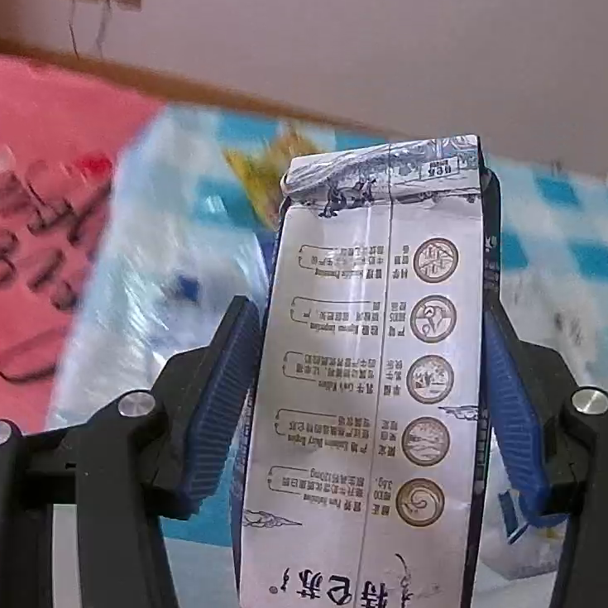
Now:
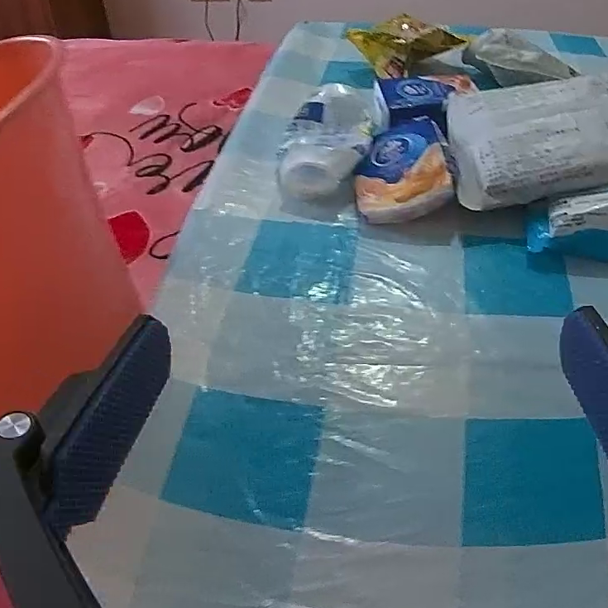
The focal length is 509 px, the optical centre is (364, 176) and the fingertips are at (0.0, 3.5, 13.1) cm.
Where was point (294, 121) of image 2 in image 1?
[165, 295]
